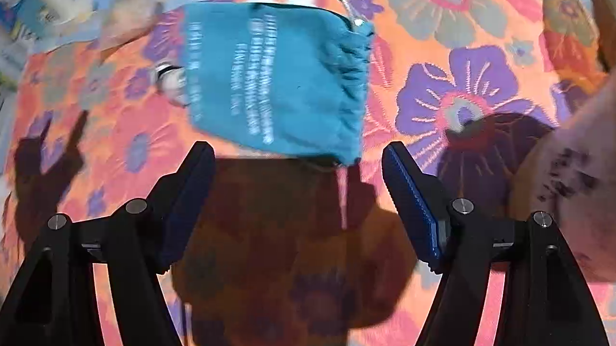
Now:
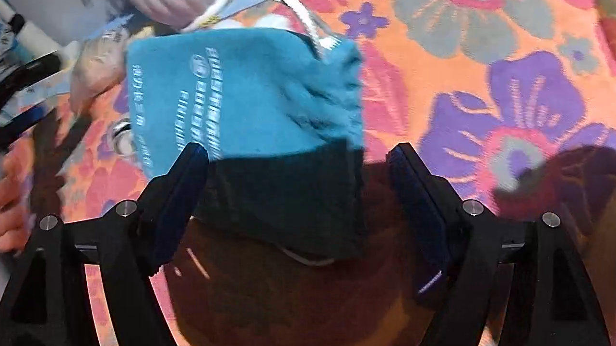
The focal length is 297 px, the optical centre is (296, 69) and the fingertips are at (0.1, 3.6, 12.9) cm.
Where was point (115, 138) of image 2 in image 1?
[160, 76]
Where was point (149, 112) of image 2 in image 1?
[207, 58]
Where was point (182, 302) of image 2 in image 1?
[216, 207]
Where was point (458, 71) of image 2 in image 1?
[430, 50]
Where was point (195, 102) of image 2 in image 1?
[251, 53]
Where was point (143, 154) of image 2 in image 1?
[193, 91]
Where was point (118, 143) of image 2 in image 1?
[163, 80]
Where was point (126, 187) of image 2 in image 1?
[160, 121]
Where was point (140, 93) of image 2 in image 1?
[198, 43]
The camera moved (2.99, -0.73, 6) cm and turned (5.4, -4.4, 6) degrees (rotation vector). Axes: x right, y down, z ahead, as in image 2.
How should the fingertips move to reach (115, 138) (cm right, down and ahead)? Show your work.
In image 1: (160, 76)
Lens distortion: too large to triangulate
Depth: about 17.2 cm
Right of the camera: about -12.4 cm
Down from the camera: about 4.7 cm
Offset = (right, down, depth) - fingertips = (-12.4, 4.7, 17.2) - (0.1, 3.6, 12.9) = (-12.5, 1.1, 4.3) cm
Between the fingers? no
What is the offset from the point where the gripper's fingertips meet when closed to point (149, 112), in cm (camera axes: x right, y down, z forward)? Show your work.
In image 1: (207, 58)
Lens distortion: too large to triangulate
Depth: about 12.4 cm
Right of the camera: about -6.8 cm
Down from the camera: about 2.0 cm
Offset = (right, down, depth) - fingertips = (-6.8, 2.0, 12.4) - (0.1, 3.6, 12.9) = (-6.9, -1.6, -0.5) cm
Between the fingers? no
